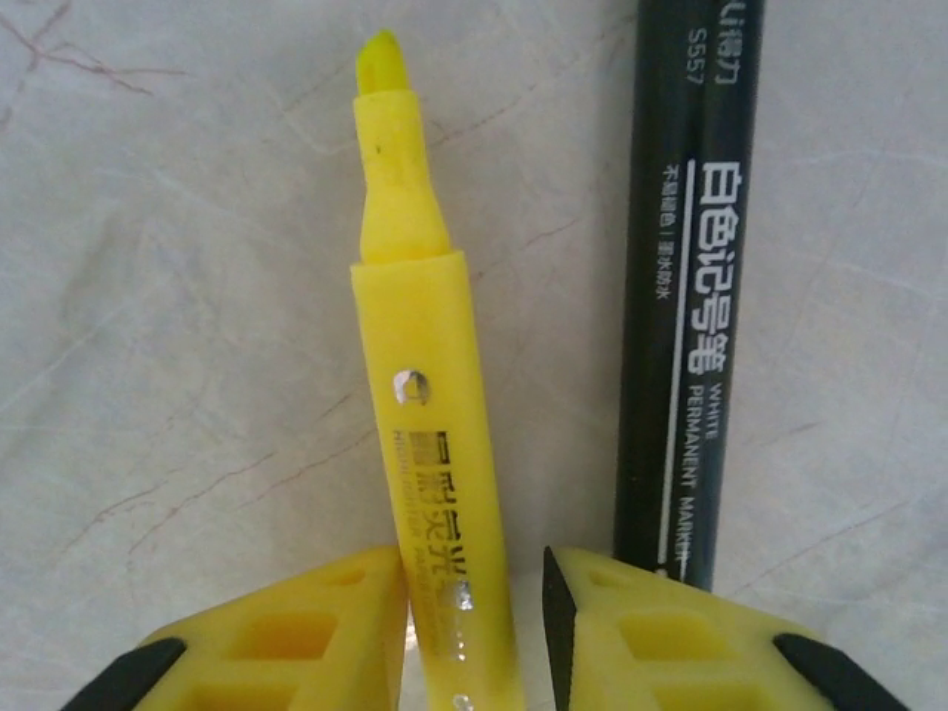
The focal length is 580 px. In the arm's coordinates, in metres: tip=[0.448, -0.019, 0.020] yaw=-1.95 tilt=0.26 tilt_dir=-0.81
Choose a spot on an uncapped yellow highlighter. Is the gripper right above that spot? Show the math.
Uncapped yellow highlighter: pixel (422, 445)
Spot straight below the gripper: (476, 576)
Error right in the image ≈ -0.009 m
Error up in the image ≈ 0.027 m
Image right, in the arm's axes = (cos(yaw), sin(yaw)) = (cos(-1.95), sin(-1.95)) = (-0.370, -0.929)
Image up, in the arm's axes = (-sin(yaw), cos(yaw)) = (0.929, -0.370)
Move = error right × image right + error up × image up = -0.009 × (-0.370, -0.929) + 0.027 × (0.929, -0.370) = (0.028, -0.002) m
New position = tip + move = (0.448, -0.019) + (0.028, -0.002) = (0.476, -0.021) m
Distance to move = √(0.028² + (-0.002)²) = 0.028 m
Lined up (within 0.02 m)? 0.028 ≥ 0.02, so no
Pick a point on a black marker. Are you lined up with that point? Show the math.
Black marker: pixel (696, 296)
Spot straight below the gripper: (476, 576)
Error right in the image ≈ 0.027 m
Error up in the image ≈ 0.045 m
Image right, in the arm's axes = (cos(yaw), sin(yaw)) = (cos(-1.95), sin(-1.95)) = (-0.370, -0.929)
Image up, in the arm's axes = (-sin(yaw), cos(yaw)) = (0.929, -0.370)
Move = error right × image right + error up × image up = 0.027 × (-0.370, -0.929) + 0.045 × (0.929, -0.370) = (0.032, -0.042) m
New position = tip + move = (0.448, -0.019) + (0.032, -0.042) = (0.480, -0.061) m
Distance to move = √(0.032² + (-0.042)²) = 0.053 m
Lined up (within 0.02 m)? 0.053 ≥ 0.02, so no
